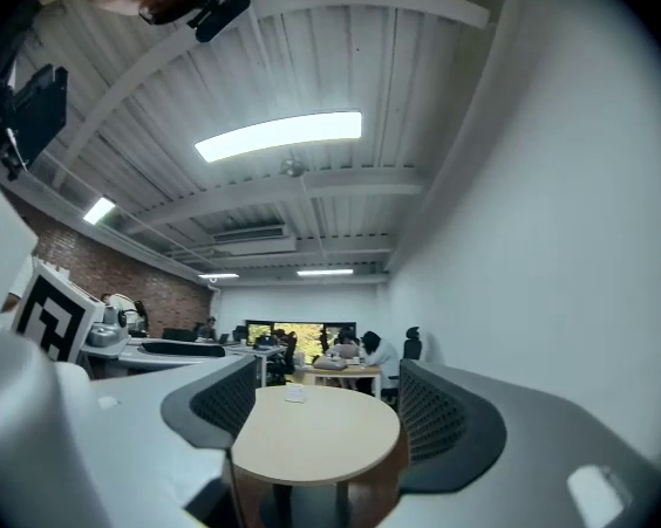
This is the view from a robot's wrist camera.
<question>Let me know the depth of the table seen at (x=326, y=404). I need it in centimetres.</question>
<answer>Approx. 87.3 centimetres</answer>
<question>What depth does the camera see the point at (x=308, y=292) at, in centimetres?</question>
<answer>Approx. 497.6 centimetres</answer>
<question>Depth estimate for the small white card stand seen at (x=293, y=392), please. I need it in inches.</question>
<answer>Approx. 36.2 inches</answer>
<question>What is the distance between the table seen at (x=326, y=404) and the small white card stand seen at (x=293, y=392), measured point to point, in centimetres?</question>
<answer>Approx. 21.3 centimetres</answer>
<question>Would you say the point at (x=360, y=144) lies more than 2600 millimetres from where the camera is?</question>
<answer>No</answer>
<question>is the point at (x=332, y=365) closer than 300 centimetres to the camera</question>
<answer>Yes</answer>
